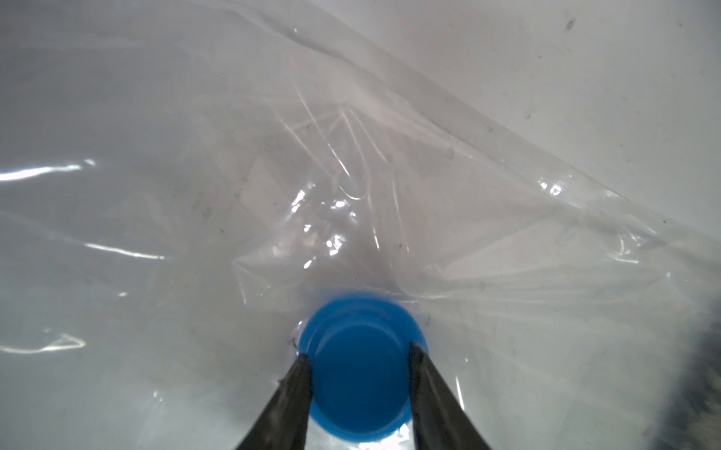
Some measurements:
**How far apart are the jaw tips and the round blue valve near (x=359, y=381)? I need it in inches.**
0.3 inches

